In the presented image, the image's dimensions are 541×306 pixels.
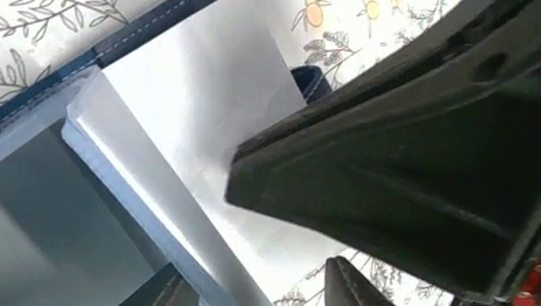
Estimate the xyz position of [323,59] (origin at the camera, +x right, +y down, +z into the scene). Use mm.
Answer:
(23, -41, 262)

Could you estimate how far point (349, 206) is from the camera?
16.6 cm

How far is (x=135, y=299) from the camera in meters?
0.108

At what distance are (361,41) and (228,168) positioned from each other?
13.2 cm

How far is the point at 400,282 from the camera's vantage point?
28.7 centimetres

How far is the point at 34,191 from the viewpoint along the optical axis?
0.480ft

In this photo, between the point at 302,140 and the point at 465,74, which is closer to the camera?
the point at 465,74

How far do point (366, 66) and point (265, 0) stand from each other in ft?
0.229

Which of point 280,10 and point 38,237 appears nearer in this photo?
point 38,237

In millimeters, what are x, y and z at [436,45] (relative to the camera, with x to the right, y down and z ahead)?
(44, -29, 160)

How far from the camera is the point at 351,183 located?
0.530 ft

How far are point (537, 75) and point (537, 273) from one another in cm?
5.4

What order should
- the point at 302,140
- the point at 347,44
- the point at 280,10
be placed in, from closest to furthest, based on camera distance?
1. the point at 302,140
2. the point at 280,10
3. the point at 347,44

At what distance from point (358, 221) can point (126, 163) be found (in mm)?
74

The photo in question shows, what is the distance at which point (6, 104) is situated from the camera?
158mm

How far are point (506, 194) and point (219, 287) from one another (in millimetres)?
78

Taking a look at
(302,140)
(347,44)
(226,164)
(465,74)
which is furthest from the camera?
(347,44)

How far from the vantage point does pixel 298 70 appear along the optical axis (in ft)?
0.735

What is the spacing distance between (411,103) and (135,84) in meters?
0.072

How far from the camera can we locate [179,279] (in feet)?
0.399

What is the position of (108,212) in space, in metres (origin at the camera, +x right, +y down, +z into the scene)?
(-0.045, 0.017, 0.164)

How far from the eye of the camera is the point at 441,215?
0.526 ft
